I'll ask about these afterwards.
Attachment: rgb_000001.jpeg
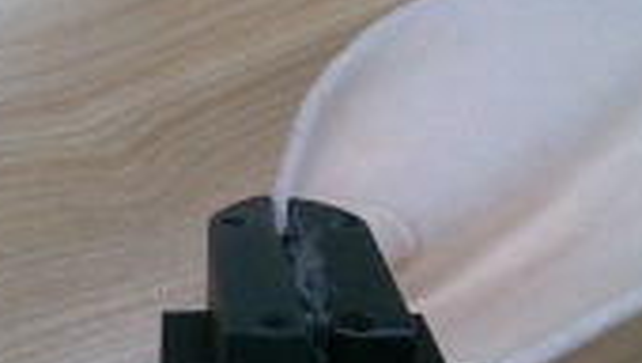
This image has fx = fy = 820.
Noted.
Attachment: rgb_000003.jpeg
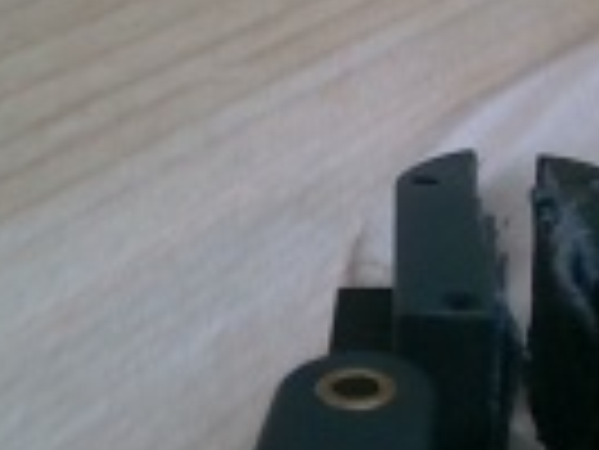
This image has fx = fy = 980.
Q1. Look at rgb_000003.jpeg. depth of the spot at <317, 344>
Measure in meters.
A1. approx. 0.112 m

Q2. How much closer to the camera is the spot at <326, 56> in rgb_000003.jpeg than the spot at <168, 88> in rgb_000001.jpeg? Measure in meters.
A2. 0.041 m

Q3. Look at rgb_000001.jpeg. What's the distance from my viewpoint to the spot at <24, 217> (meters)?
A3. approx. 0.146 m

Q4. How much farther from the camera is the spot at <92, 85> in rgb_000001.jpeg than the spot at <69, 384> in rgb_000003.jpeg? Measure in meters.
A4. 0.062 m

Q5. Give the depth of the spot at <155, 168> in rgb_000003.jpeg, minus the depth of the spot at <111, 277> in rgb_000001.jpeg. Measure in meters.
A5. -0.025 m

